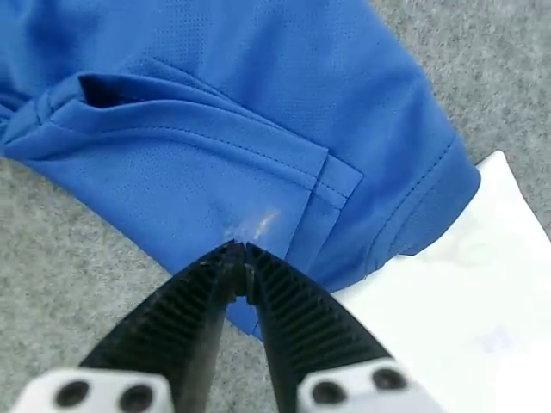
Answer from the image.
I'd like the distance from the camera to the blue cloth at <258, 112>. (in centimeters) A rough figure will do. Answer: The camera is 16 centimetres from the blue cloth at <258, 112>.
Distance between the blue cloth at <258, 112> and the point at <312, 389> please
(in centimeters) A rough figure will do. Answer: 11 centimetres
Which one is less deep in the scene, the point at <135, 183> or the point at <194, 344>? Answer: The point at <194, 344> is in front.
